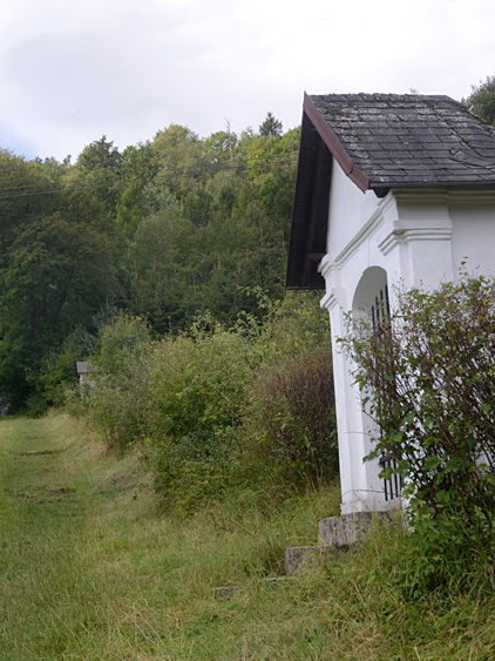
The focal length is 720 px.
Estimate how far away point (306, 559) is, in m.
6.225
